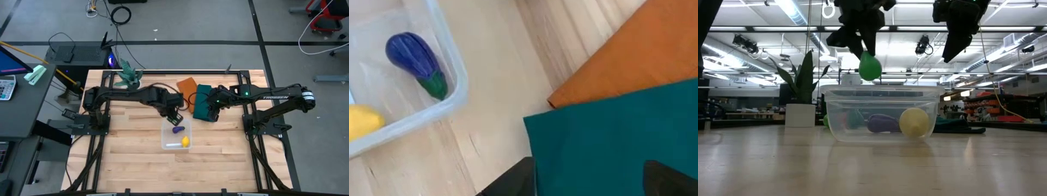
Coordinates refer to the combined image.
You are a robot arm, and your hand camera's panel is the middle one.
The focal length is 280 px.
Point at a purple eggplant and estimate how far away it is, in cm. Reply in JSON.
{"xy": [418, 59], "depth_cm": 25.9}
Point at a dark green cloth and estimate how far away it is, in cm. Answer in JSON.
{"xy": [623, 147], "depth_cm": 27.1}
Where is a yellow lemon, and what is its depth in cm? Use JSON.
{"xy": [351, 123], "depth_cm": 23.9}
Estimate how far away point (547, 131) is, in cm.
27.0
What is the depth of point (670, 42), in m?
0.30
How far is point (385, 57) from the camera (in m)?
0.29
